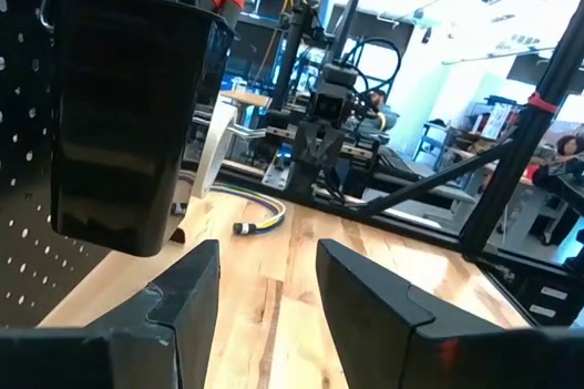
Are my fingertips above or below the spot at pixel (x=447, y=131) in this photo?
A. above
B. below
B.
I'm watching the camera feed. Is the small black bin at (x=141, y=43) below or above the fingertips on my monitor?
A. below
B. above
B.
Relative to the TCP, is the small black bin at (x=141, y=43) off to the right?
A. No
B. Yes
A.
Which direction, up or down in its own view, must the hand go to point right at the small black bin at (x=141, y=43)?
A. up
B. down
A.
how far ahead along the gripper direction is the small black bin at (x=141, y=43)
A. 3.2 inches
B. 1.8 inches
A.
